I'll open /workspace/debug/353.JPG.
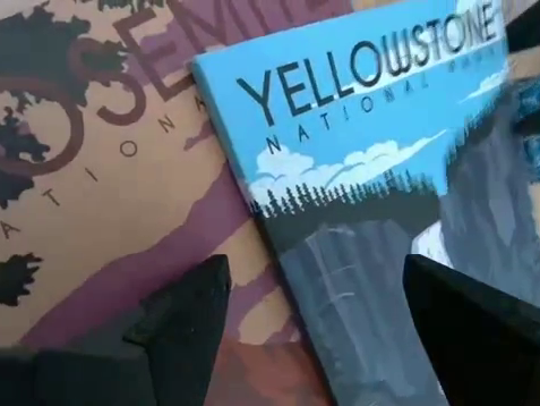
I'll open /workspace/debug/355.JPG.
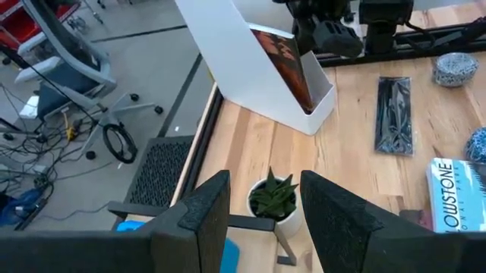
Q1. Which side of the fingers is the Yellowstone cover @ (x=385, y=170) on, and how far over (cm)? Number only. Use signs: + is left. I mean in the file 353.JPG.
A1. -2.6

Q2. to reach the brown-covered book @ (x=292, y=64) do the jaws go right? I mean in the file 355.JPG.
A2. Yes

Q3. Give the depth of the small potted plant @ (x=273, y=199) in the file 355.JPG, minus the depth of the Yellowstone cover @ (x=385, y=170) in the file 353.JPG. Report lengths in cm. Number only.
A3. 20.6

